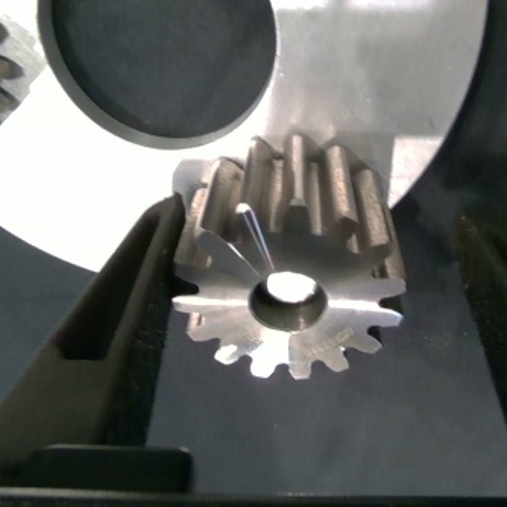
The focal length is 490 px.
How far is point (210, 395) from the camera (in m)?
0.186
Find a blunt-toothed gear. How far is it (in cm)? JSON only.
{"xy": [289, 258], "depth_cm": 10.1}
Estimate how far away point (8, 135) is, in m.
0.117
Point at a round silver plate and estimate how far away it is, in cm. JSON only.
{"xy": [377, 18], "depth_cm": 10.4}
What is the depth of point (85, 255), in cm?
13.7
